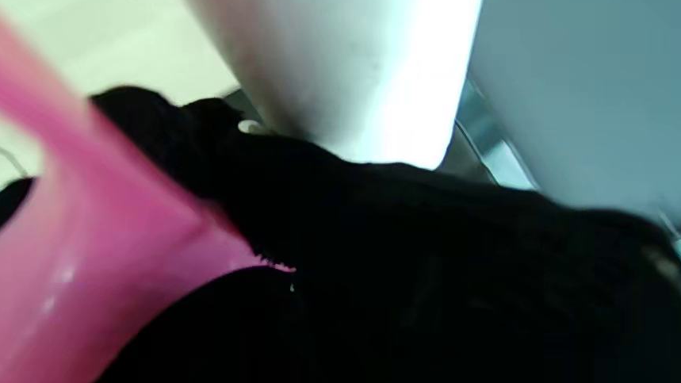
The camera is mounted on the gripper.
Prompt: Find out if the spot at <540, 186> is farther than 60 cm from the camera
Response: No

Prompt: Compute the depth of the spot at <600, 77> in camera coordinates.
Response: 26 cm

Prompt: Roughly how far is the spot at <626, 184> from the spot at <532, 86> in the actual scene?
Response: 8 cm

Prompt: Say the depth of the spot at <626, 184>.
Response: 27 cm

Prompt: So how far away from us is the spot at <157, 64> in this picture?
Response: 23 cm

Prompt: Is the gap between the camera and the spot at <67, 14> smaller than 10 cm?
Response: No

